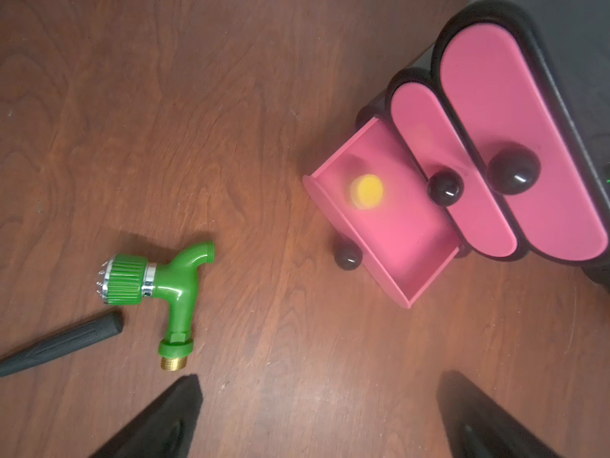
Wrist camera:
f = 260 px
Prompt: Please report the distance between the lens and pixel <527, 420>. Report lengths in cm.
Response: 36.6

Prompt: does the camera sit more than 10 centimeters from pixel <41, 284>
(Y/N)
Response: Y

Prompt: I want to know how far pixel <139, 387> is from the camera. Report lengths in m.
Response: 0.240

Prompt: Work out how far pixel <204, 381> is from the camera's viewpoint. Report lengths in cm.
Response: 25.4

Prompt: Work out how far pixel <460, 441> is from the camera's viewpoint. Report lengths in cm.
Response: 7.7

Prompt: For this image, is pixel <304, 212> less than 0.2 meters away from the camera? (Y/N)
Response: N

